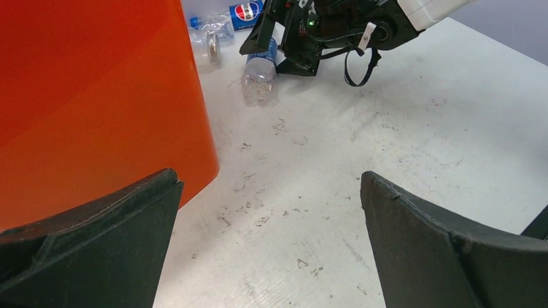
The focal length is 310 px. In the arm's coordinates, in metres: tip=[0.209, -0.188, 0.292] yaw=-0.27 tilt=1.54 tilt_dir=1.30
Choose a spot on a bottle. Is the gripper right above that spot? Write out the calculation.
Bottle: pixel (258, 81)
Going straight down, the gripper lands at: (278, 297)
Error right in the image ≈ -0.038 m
Error up in the image ≈ 0.330 m
Image right, in the arm's axes = (cos(yaw), sin(yaw)) = (cos(-0.27), sin(-0.27)) = (0.964, -0.267)
Image up, in the arm's axes = (-sin(yaw), cos(yaw)) = (0.267, 0.964)
Move = error right × image right + error up × image up = -0.038 × (0.964, -0.267) + 0.330 × (0.267, 0.964) = (0.051, 0.328) m
Goal = tip + move = (0.209, -0.188) + (0.051, 0.328) = (0.260, 0.140) m
Distance to move = √(0.051² + 0.328²) = 0.332 m
Lined up (within 0.02 m)? 0.332 ≥ 0.02, so no
